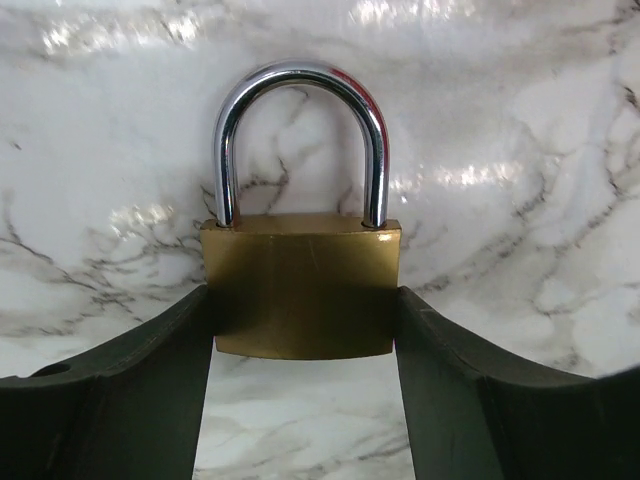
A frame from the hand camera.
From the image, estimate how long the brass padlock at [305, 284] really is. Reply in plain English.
around 3.9 in
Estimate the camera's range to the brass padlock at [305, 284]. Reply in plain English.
I'd say 5.1 in.
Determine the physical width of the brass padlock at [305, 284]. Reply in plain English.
Something like 2.1 in.
